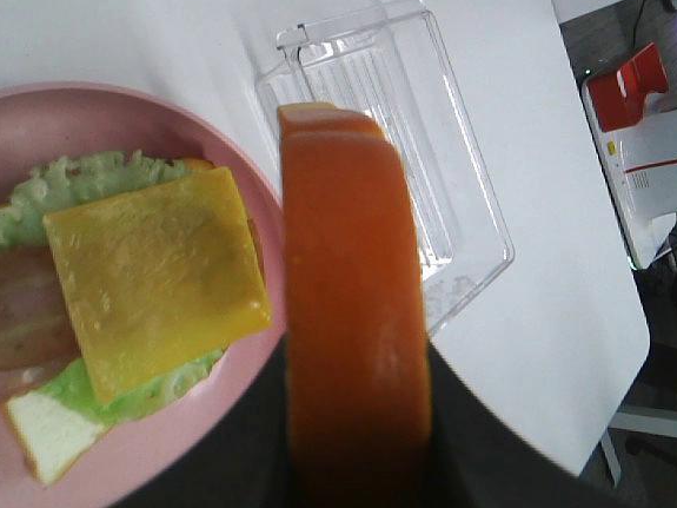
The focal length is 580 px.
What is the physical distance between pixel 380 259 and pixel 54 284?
0.650 feet

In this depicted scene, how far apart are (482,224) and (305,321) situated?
1.254 feet

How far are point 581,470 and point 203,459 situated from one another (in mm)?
579

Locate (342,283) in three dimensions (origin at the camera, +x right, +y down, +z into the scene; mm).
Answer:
(0, 4, 77)

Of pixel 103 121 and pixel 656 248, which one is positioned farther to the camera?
pixel 656 248

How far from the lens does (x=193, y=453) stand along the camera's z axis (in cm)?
7.8

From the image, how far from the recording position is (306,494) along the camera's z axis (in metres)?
0.079

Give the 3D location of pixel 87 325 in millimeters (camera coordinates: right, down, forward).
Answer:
(-101, 29, 241)

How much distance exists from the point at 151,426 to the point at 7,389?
7.5 cm

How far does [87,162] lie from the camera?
10.04 inches

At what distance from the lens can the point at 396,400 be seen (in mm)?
78

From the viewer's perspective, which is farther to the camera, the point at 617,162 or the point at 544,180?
the point at 617,162

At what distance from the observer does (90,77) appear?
28.5 cm

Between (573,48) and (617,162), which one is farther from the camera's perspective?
(573,48)

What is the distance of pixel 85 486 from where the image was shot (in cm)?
26.6

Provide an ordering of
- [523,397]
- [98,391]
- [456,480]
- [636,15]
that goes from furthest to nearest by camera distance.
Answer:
[636,15]
[523,397]
[98,391]
[456,480]

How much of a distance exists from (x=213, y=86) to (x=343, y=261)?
0.913ft

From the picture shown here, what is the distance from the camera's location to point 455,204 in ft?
1.518

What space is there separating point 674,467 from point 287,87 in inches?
111.79

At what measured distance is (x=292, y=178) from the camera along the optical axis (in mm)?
82

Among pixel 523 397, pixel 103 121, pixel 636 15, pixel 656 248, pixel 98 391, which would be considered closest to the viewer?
pixel 98 391

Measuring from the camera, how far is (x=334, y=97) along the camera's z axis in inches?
15.24

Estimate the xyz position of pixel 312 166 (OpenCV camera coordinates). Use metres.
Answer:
(-0.004, -0.013, 0.084)
